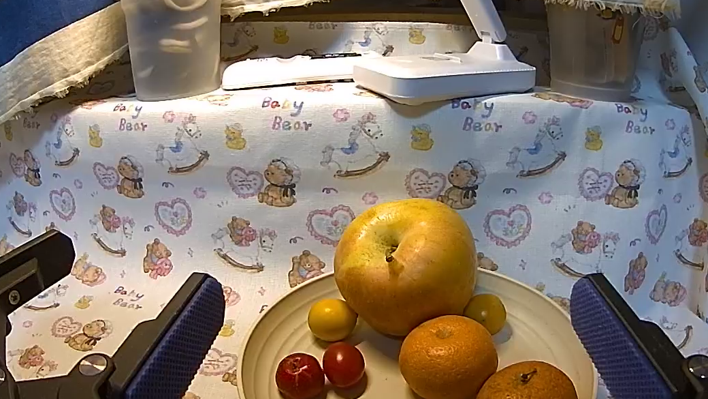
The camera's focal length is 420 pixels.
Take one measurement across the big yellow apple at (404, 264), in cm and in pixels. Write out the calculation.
Actual size ~ 8.2 cm
Opposite edges: (339, 289), (473, 238)
Apparent size = sqrt((473 - 339)**2 + (289 - 238)**2) = 143 px
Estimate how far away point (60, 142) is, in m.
0.276
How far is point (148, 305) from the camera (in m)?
0.264
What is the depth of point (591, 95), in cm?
30.3
